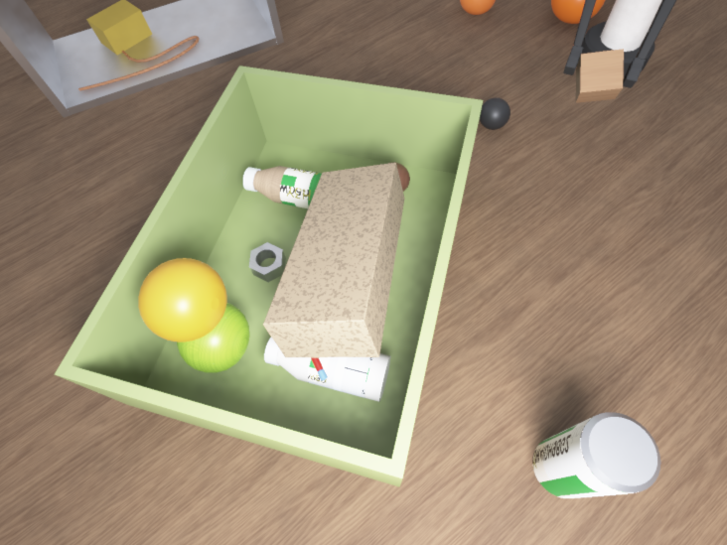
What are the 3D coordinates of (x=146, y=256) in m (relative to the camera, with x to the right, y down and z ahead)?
(-0.216, -0.016, 0.446)

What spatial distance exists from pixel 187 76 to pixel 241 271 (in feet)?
1.293

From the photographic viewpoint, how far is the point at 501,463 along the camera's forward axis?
44.0cm

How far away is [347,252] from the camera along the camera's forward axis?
1.333ft

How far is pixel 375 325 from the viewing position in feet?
1.233

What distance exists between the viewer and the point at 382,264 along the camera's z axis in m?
0.410

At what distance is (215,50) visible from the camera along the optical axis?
0.743 meters

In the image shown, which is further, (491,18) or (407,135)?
(491,18)

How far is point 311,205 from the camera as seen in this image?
0.474 meters

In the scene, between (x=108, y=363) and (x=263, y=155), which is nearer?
(x=108, y=363)

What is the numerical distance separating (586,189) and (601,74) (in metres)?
0.245

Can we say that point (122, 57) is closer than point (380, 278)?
No

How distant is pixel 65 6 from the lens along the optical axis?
33.46 inches

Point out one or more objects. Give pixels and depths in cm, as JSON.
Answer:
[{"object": "box", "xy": [341, 267], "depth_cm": 39.4}, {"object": "block", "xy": [119, 26], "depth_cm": 72.7}, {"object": "ball", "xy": [495, 113], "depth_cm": 60.8}]

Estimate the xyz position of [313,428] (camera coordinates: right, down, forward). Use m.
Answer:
(-0.051, 0.159, 0.461)

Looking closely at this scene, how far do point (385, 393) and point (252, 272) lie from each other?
0.212 meters

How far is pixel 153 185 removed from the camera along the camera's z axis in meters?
0.629

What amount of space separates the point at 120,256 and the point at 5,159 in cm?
28.4
